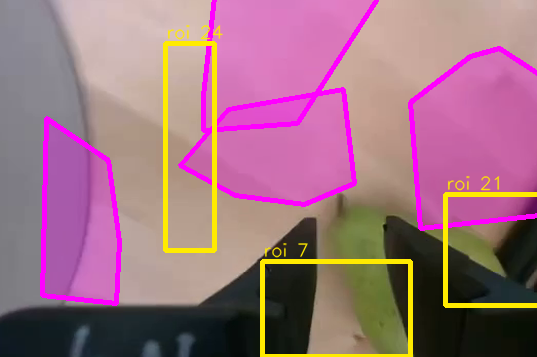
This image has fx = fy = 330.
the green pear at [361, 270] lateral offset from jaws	Right by 1.3 centimeters
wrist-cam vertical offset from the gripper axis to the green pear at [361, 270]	Down by 5.6 centimeters
